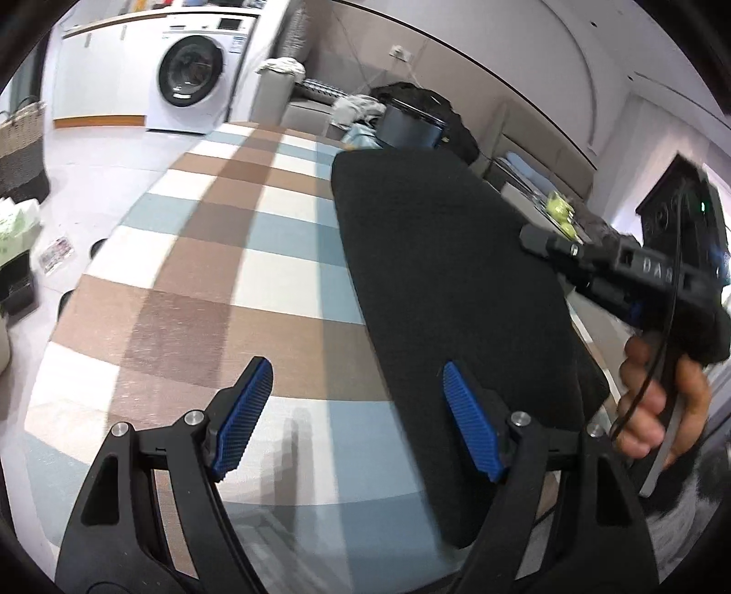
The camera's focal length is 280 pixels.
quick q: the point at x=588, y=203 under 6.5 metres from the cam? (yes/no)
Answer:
Yes.
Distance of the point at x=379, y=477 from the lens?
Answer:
0.152 metres.
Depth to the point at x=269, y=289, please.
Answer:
0.236 metres.
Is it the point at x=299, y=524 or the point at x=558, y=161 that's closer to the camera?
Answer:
The point at x=299, y=524.
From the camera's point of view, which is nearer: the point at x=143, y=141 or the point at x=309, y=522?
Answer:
The point at x=309, y=522.
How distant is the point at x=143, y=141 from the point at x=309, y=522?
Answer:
2.429 metres.
